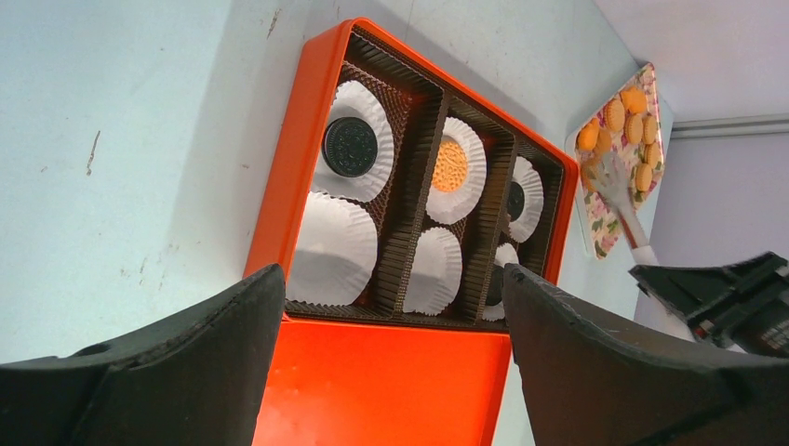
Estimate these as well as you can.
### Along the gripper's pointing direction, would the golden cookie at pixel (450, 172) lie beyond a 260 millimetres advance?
no

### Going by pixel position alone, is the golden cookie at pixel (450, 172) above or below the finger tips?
above

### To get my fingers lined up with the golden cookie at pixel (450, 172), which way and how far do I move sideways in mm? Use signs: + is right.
53

